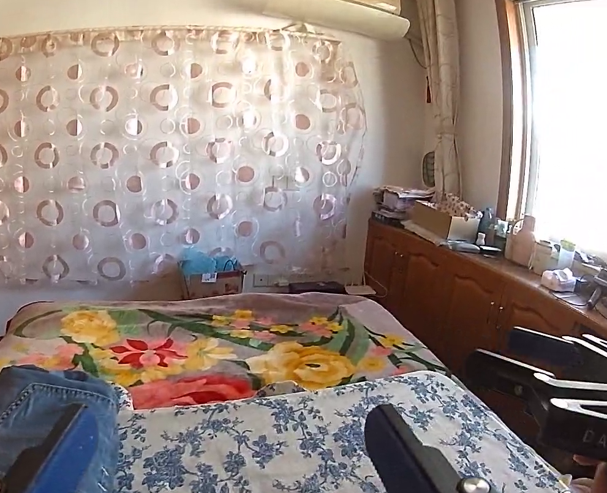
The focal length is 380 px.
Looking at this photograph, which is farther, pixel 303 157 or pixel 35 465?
pixel 303 157

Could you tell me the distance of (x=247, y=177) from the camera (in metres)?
2.097

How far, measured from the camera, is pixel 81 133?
5.508 ft

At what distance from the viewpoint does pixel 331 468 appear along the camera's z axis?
0.369 metres

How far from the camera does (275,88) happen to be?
79.75 inches

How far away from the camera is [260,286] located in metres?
2.189

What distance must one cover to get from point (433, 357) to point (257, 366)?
0.609m

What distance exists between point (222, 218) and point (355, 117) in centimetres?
102.7

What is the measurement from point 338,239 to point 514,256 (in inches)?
42.67

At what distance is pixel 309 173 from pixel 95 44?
1424mm

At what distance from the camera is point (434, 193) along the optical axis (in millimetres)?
2213

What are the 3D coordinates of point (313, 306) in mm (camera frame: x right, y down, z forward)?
(41, 239, 1506)

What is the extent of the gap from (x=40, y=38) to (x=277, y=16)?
1339 mm

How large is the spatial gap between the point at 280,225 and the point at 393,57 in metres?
1.402

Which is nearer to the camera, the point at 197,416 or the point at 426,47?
the point at 197,416

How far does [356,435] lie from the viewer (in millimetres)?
430

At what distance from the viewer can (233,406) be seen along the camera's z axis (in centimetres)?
45.7

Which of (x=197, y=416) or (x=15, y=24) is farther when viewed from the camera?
(x=15, y=24)

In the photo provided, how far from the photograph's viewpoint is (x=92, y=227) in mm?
1808

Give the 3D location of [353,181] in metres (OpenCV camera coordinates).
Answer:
(0.315, -0.407, 2.329)

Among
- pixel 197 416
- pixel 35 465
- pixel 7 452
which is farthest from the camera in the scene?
pixel 197 416

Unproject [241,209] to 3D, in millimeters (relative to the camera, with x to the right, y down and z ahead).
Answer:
(-351, -216, 2136)

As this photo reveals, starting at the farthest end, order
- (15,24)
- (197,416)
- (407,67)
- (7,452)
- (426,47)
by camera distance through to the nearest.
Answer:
(407,67), (426,47), (15,24), (197,416), (7,452)
